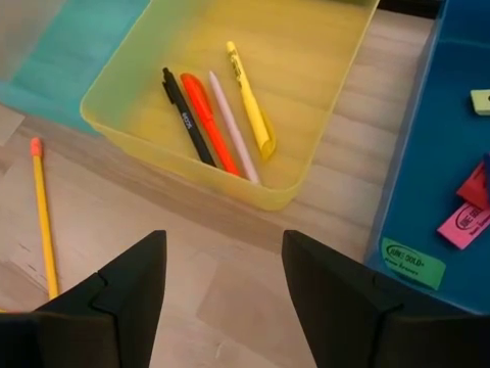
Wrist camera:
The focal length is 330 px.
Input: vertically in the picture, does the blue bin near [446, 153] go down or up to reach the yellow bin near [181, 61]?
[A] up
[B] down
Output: [A]
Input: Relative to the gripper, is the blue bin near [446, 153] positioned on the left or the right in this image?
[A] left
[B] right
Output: [B]
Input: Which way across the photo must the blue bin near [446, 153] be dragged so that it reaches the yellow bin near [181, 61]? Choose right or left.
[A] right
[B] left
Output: [B]
